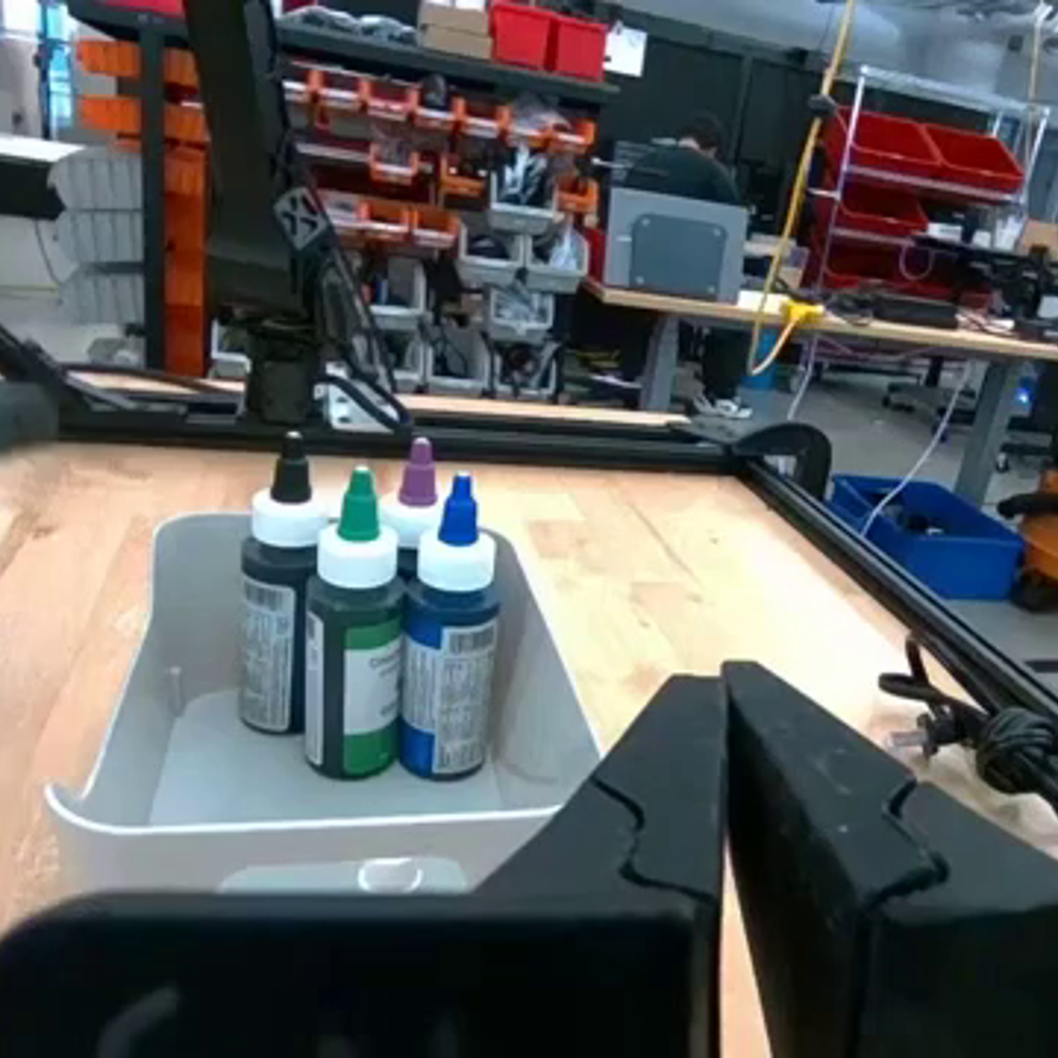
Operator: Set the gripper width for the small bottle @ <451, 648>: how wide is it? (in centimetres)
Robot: Roughly 3.1 centimetres
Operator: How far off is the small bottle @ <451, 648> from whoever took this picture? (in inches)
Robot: Roughly 13.4 inches
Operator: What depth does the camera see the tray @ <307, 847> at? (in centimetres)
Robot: Roughly 22.6 centimetres
